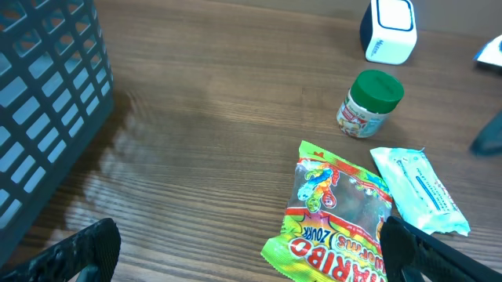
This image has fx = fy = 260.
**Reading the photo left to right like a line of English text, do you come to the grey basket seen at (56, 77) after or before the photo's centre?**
Before

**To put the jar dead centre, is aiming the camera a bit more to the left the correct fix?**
No

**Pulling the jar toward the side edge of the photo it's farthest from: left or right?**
Left

